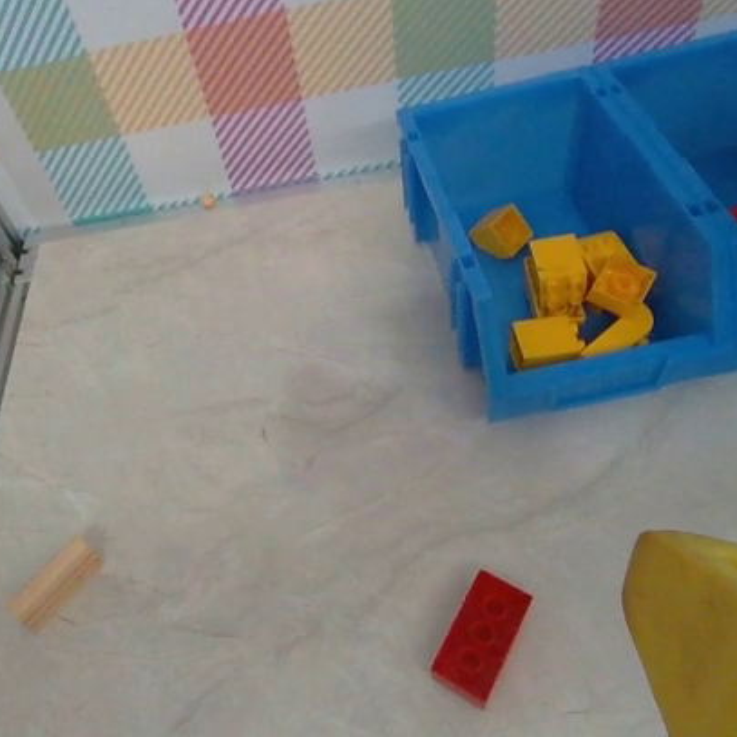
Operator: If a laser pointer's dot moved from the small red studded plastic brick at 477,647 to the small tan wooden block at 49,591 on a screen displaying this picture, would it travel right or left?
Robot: Left.
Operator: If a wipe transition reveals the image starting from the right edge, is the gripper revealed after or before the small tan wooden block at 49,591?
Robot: Before.
